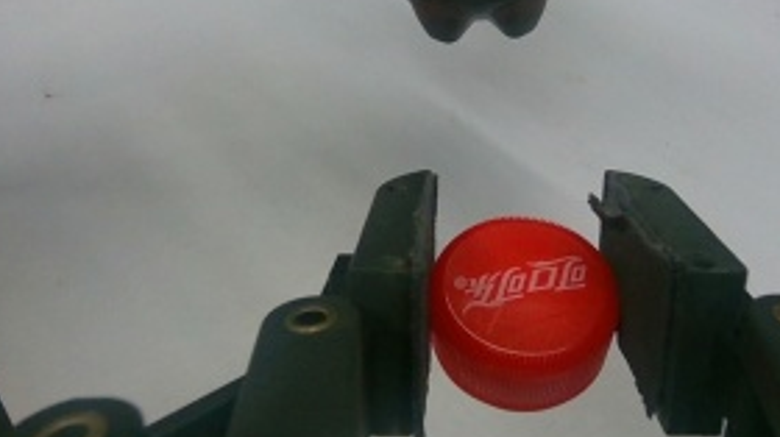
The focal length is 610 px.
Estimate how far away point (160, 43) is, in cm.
35.5
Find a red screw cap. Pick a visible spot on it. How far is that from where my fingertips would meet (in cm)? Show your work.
Where the fingertips would meet: at (512, 221), depth ≈ 11.2 cm
Red screw cap: at (522, 304), depth ≈ 8.7 cm
Forward = object depth − fingertip depth = 8.7 − 11.2 = -2.5 cm
Right of the fingertips ≈ 0.0 cm
Down from the fingertips ≈ 1.1 cm
Distance = √(forward² + right² + down²) = √((-2.5)² + 0.0² + 1.1²) = 2.7 cm
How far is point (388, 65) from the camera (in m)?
0.326
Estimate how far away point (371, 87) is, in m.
0.317
